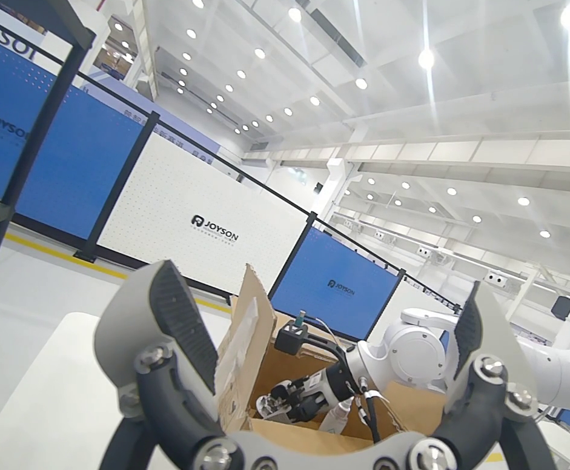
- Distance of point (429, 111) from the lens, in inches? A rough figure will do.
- 276 inches.
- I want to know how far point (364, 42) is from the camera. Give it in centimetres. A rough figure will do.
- 666 centimetres.
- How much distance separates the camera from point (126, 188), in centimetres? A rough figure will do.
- 232 centimetres.
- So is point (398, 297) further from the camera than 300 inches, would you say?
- No.
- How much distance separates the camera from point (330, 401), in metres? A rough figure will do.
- 0.39 metres.
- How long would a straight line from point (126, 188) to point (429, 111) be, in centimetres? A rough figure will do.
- 716 centimetres.
